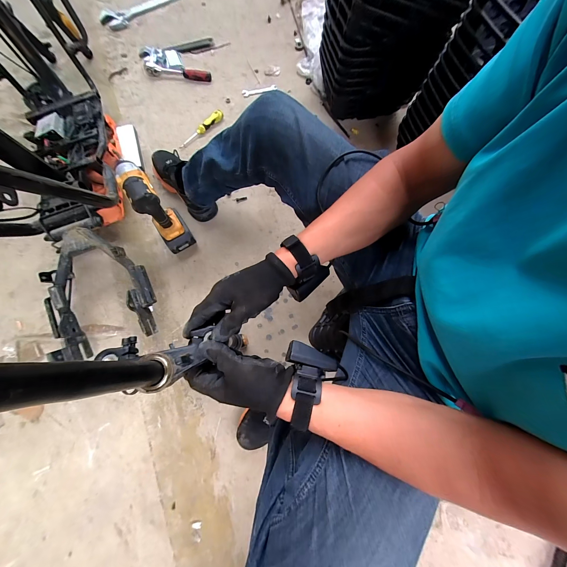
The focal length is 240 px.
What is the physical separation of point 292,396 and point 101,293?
71.3cm

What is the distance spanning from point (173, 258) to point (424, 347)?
2.324ft

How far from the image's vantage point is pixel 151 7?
106.7 centimetres

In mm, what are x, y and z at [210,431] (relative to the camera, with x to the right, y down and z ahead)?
(-190, 388, 625)

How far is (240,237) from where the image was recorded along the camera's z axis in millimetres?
765

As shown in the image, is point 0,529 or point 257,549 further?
point 0,529

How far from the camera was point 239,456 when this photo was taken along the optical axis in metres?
0.612

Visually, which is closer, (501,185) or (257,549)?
(501,185)

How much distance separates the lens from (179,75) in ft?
3.112

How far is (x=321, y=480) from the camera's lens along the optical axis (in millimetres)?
267

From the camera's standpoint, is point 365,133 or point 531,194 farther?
point 365,133

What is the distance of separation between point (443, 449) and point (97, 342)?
32.03 inches

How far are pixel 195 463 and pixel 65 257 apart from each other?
0.622 meters

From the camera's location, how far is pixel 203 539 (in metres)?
0.557

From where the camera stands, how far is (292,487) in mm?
273

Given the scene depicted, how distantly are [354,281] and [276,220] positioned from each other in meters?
0.447

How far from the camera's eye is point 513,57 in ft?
0.612

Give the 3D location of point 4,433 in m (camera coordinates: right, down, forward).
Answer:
(-0.720, 0.387, 0.616)

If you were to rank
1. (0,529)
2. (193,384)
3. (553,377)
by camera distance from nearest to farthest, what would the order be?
(553,377), (193,384), (0,529)

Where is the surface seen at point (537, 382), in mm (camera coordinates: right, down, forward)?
(189, 73, 178)

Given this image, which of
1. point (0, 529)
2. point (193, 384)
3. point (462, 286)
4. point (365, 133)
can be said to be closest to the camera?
point (462, 286)

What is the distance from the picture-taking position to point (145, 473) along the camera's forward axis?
0.600 m

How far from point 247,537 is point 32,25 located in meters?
1.796
